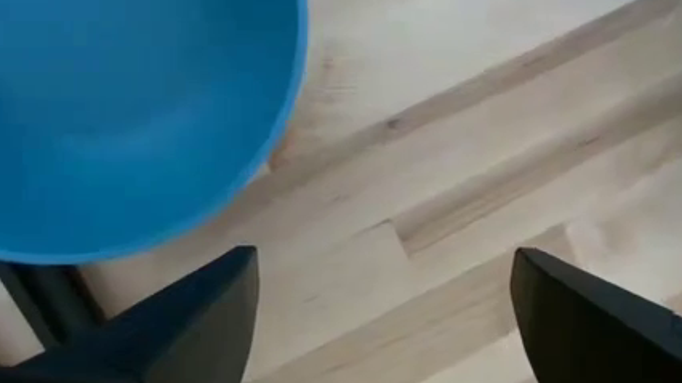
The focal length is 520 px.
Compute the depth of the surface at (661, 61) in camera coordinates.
Roughly 261mm

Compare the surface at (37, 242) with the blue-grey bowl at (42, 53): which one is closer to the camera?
The surface at (37, 242)

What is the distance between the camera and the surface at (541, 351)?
Roughly 94mm

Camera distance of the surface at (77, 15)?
Roughly 208mm

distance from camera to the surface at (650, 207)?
Roughly 276mm

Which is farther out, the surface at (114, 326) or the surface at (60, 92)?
The surface at (60, 92)

